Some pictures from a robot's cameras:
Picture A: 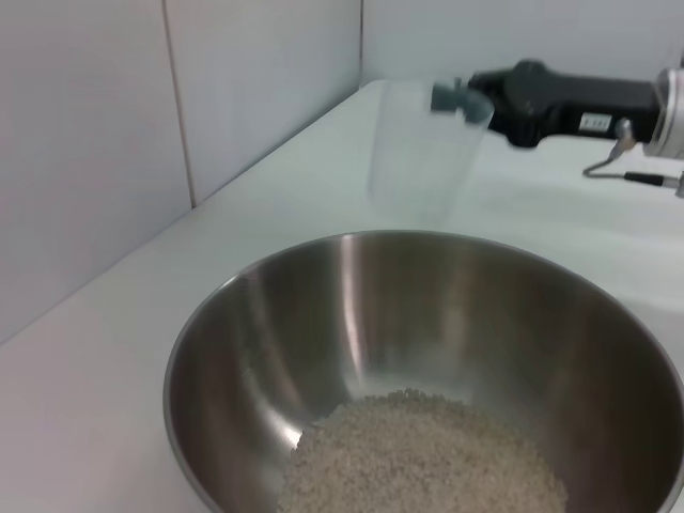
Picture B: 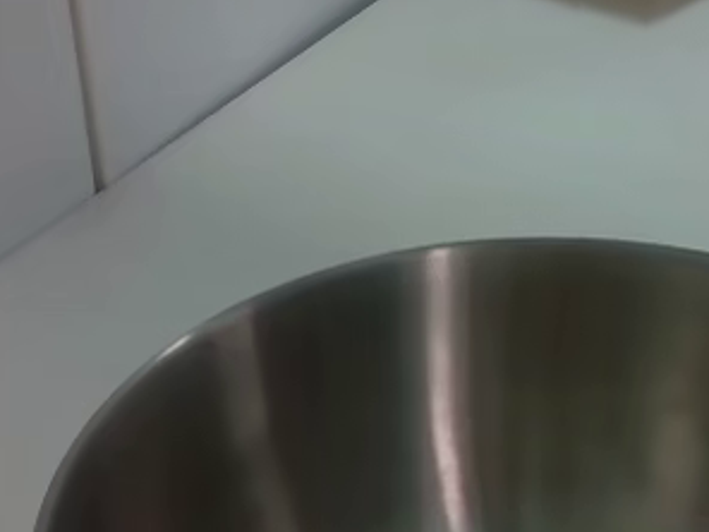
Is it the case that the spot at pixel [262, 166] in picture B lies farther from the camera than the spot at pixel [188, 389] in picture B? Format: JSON {"estimate": true}
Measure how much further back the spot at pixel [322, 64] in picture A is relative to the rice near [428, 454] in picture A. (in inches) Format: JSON {"estimate_in": 15.5}
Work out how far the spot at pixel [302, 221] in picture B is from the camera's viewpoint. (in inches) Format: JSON {"estimate_in": 22.3}
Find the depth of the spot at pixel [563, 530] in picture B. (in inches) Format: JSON {"estimate_in": 15.2}
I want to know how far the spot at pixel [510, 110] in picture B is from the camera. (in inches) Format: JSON {"estimate_in": 25.4}
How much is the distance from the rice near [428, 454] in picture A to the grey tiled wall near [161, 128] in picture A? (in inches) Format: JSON {"estimate_in": 12.8}
